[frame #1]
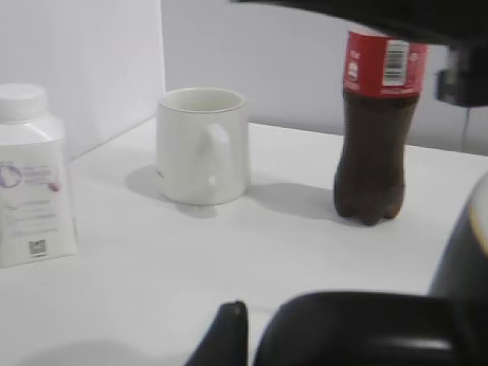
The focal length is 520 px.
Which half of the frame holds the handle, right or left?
right

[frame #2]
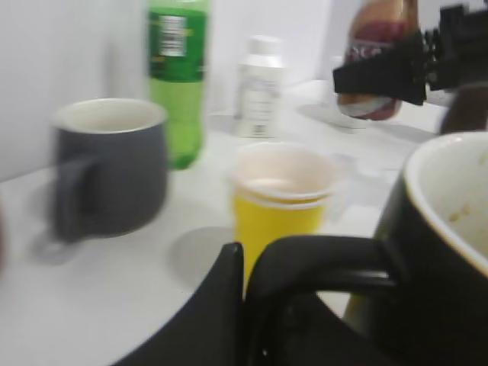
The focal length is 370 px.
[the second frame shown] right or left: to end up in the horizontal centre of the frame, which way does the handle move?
right

